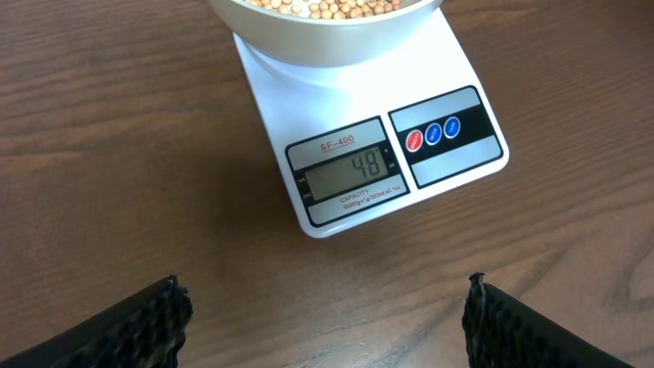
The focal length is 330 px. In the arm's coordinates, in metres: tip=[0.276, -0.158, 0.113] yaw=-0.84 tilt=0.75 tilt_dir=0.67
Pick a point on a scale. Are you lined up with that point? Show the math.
Scale: at (382, 128)
Going straight down, the gripper lands at: (315, 293)
Gap right in the picture ≈ 0.042 m
Gap up in the picture ≈ 0.106 m
Picture right, in the arm's axes = (cos(yaw), sin(yaw)) = (cos(-0.84), sin(-0.84)) = (0.667, -0.745)
Picture up, in the arm's axes = (-sin(yaw), cos(yaw)) = (0.745, 0.667)
Move = gap right × picture right + gap up × picture up = 0.042 × (0.667, -0.745) + 0.106 × (0.745, 0.667) = (0.107, 0.039) m
New position = tip + move = (0.276, -0.158) + (0.107, 0.039) = (0.383, -0.119) m
Length of the move = √(0.107² + 0.039²) = 0.114 m
Lined up (within 0.02 m)? 0.114 ≥ 0.02, so no
